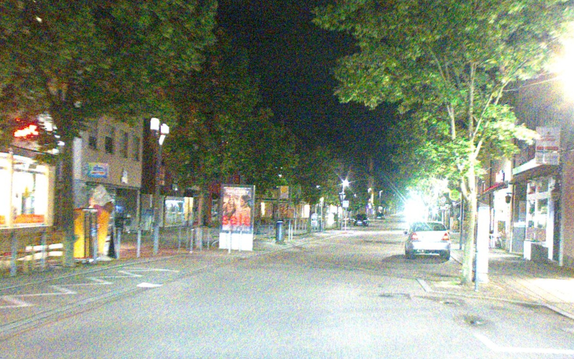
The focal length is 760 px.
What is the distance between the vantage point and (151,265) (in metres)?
21.8

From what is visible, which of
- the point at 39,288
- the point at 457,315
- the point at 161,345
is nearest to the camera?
the point at 161,345

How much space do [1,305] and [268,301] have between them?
447cm

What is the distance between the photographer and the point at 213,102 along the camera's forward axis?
3105cm

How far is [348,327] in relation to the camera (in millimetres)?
10623

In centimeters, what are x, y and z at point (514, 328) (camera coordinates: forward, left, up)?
(1091, -333, -207)

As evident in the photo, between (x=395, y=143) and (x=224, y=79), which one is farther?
(x=395, y=143)

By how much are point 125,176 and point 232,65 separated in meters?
14.3

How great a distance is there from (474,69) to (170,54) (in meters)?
6.96

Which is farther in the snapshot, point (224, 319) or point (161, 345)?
point (224, 319)

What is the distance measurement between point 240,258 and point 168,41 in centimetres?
1164

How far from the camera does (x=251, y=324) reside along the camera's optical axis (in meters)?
10.6

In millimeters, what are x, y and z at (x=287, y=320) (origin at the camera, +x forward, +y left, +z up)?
(11187, 0, -1984)

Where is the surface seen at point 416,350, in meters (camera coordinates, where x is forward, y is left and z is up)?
(8.89, -1.54, -1.94)

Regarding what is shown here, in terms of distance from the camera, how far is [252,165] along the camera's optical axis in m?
42.7

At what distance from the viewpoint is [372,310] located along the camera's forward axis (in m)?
12.6

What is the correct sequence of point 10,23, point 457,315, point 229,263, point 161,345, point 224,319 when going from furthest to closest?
point 229,263 → point 10,23 → point 457,315 → point 224,319 → point 161,345

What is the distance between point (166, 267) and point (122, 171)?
2209 cm

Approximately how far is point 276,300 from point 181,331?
13.3ft

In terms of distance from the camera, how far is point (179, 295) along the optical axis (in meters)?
14.2

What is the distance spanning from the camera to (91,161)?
36520 mm

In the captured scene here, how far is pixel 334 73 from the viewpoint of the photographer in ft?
58.0
